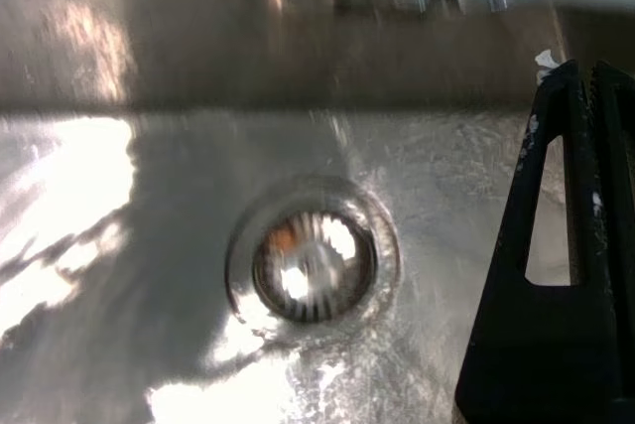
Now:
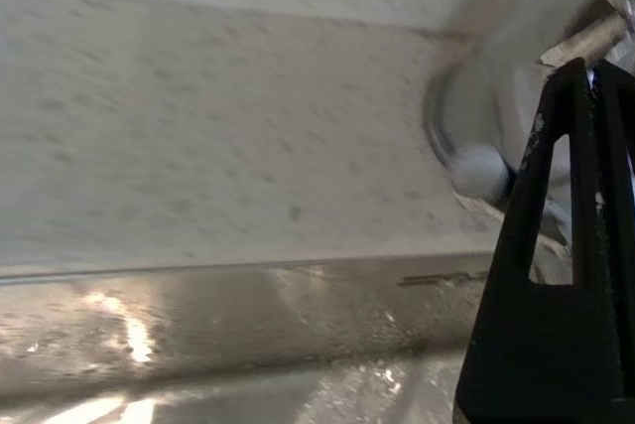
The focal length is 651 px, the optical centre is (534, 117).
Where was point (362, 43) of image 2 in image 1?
out of view
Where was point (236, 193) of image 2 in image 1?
out of view
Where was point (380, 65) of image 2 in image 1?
out of view
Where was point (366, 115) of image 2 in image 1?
out of view
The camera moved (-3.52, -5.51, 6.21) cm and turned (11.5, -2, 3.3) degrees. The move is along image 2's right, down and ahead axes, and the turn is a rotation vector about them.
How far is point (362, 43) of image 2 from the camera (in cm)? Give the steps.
In image 1: out of view, so can't triangulate
Depth by eye ≈ 27.0 cm
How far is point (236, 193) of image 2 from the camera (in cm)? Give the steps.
In image 1: out of view, so can't triangulate
Depth by eye ≈ 22.3 cm
